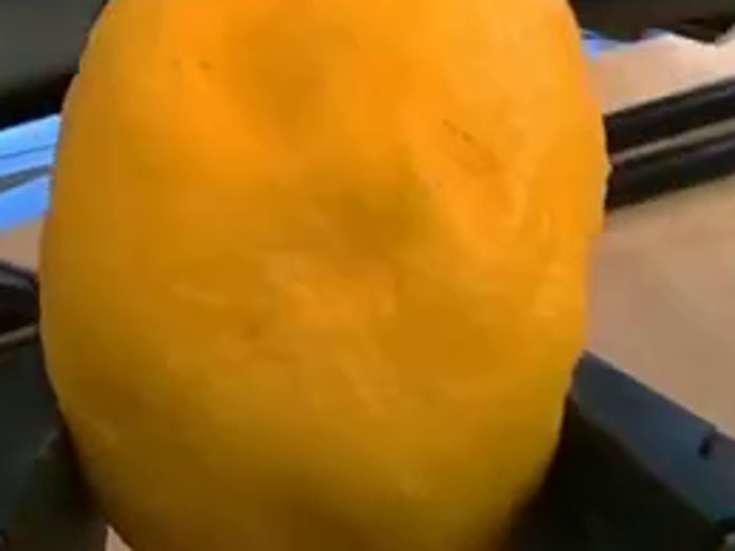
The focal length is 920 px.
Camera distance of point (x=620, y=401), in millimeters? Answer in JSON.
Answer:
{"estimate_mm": 86}
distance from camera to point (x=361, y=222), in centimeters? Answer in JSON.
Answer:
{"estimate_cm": 7.2}
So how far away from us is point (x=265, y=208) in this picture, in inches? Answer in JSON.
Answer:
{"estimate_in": 2.8}
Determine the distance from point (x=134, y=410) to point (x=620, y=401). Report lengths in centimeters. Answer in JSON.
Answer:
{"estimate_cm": 4.3}
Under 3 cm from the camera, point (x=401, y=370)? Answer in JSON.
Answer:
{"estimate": false}
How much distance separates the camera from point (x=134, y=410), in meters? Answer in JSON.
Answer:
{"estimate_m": 0.075}
